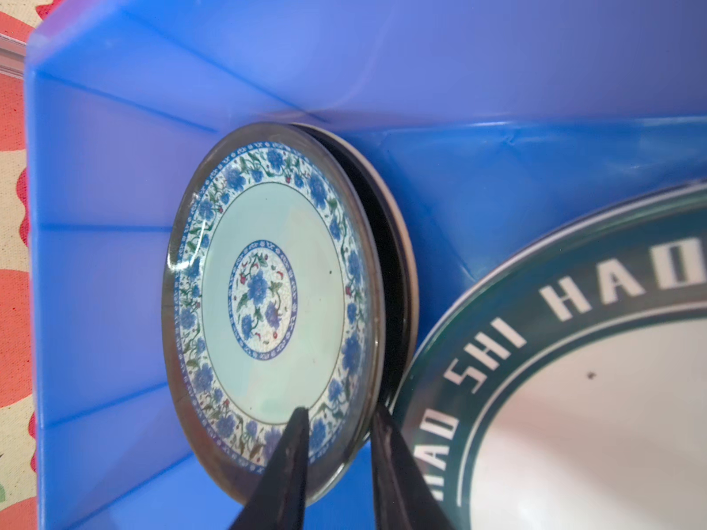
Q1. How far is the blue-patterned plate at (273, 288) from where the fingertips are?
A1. Approximately 6.7 cm.

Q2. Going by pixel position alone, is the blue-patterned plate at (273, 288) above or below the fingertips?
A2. Above.

